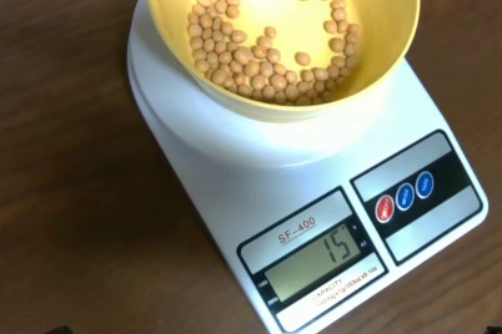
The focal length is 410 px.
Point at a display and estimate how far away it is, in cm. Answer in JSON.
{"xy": [321, 257], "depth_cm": 21.9}
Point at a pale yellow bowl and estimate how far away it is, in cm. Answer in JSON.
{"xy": [385, 10], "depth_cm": 19.8}
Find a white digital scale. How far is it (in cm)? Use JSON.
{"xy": [329, 214], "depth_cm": 22.1}
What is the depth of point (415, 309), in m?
0.241
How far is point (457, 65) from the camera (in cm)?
27.5
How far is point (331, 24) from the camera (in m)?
0.215
